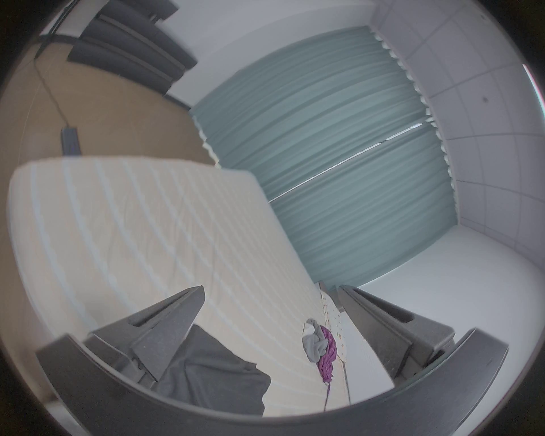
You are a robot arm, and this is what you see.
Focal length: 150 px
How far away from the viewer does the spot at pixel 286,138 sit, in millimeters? 1542
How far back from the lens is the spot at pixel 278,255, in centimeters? 98.9
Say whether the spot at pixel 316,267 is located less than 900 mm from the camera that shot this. No
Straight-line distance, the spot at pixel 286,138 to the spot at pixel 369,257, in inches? 72.7
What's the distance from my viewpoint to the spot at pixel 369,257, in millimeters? 1729
